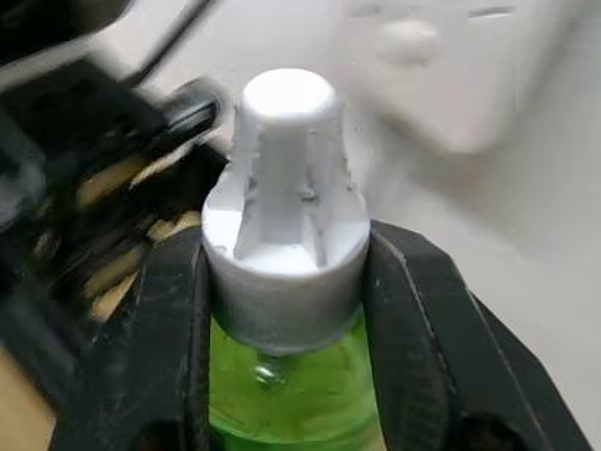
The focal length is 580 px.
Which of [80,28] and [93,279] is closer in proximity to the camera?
[80,28]

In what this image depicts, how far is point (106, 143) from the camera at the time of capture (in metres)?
0.141

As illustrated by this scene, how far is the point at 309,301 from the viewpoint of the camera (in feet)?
0.281

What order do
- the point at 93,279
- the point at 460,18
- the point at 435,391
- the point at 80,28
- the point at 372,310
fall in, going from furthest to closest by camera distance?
the point at 460,18
the point at 93,279
the point at 80,28
the point at 372,310
the point at 435,391

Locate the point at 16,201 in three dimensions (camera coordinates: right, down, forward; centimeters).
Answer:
(-6.9, -0.6, 13.4)

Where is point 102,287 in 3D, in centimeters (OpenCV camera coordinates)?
(-5.9, 1.8, 16.7)

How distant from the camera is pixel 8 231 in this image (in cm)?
13.3

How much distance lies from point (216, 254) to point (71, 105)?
0.082m

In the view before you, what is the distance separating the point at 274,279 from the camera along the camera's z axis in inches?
3.23

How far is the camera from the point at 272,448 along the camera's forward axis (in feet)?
0.365

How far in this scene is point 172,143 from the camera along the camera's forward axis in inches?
6.31

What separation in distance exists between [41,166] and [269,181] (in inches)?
2.99

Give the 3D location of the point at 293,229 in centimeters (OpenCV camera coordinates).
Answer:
(-0.1, 0.1, 8.3)

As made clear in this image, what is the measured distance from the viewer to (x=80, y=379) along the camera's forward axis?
0.210ft

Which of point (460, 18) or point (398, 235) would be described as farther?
point (460, 18)

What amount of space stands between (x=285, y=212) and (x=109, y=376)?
3.2 cm

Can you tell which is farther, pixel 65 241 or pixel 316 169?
pixel 65 241

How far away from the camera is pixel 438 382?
0.067m

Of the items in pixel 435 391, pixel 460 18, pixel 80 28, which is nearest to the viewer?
pixel 435 391

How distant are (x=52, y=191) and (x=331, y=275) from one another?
81mm

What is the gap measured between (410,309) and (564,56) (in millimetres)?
178

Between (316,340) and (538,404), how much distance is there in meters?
0.035

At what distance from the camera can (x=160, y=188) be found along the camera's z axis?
171 millimetres
